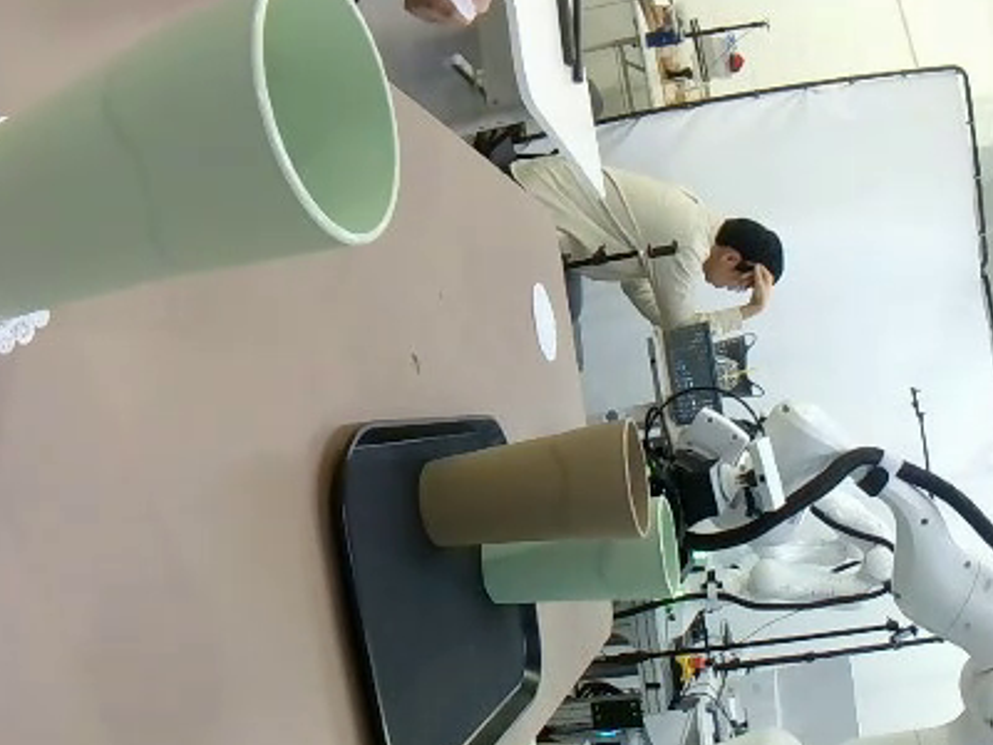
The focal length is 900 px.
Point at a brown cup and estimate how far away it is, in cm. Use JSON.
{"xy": [579, 483], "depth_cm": 60.2}
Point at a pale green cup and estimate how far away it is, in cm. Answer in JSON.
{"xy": [232, 142], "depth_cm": 19.8}
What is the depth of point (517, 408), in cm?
95.8
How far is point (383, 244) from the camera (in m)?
0.644
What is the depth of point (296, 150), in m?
0.260
